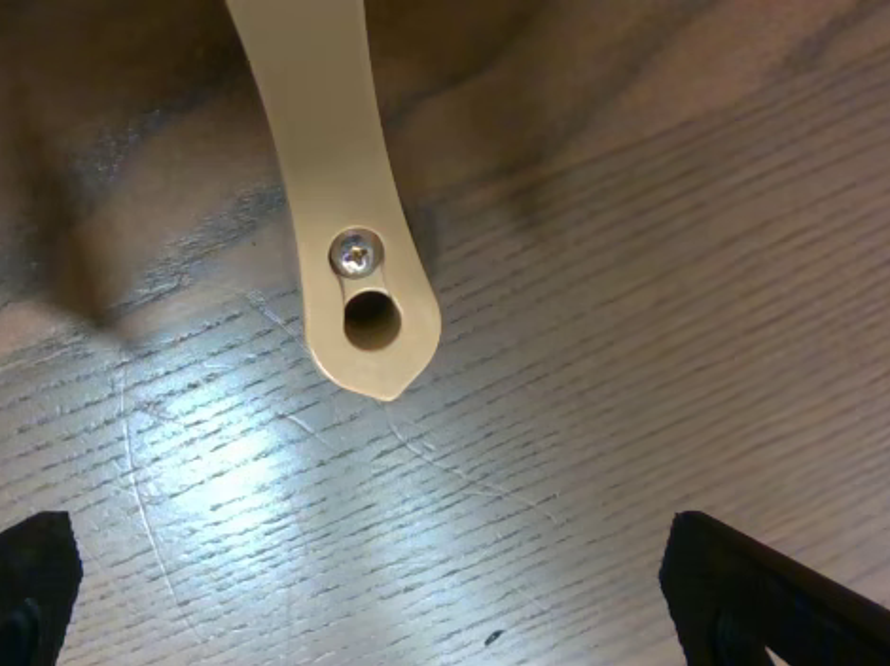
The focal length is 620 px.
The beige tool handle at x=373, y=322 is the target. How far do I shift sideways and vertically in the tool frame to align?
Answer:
0.1 centimetres right and 2.6 centimetres up
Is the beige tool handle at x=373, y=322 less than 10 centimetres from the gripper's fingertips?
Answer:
yes
